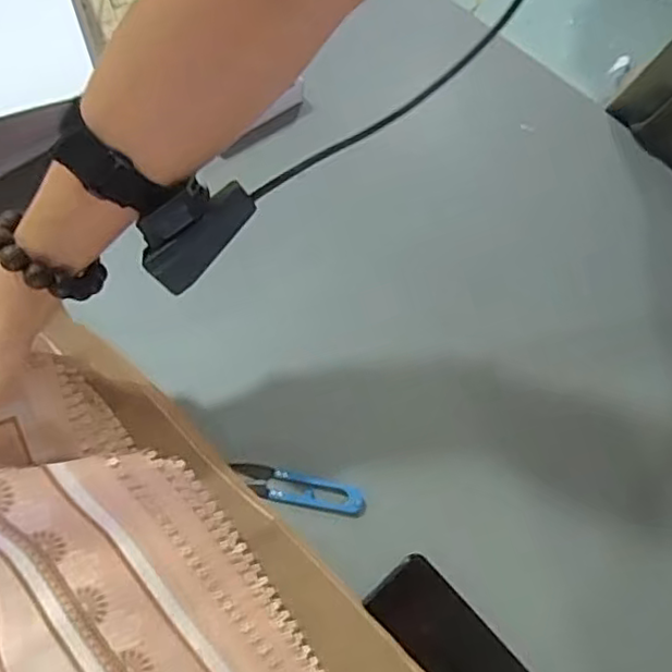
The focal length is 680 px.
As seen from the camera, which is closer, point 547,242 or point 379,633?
point 379,633

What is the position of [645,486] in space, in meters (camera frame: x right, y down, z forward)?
(0.244, 0.118, 0.536)

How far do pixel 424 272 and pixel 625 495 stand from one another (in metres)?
0.301

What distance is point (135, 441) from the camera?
1.640 feet

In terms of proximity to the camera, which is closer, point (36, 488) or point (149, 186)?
point (149, 186)

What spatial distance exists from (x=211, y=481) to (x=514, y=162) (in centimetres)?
45.1

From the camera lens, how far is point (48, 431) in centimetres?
47.2

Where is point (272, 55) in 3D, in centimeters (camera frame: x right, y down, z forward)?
(-2.9, -13.1, 31.7)

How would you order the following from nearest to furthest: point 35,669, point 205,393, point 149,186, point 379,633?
point 149,186
point 35,669
point 379,633
point 205,393

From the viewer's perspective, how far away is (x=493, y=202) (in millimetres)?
718

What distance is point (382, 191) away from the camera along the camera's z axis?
0.711 m

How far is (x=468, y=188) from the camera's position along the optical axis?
716 millimetres

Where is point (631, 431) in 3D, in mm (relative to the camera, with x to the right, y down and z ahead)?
(238, 77, 547)

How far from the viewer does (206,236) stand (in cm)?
37.4

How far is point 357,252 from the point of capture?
0.715 metres

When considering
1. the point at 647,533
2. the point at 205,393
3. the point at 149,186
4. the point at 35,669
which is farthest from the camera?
the point at 205,393

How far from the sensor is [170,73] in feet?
1.011

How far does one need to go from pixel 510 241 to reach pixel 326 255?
0.642 ft

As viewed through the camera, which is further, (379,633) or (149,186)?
(379,633)

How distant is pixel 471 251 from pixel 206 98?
451mm

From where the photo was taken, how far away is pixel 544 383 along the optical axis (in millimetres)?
569

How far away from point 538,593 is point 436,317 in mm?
304

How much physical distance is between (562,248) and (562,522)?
30.6cm
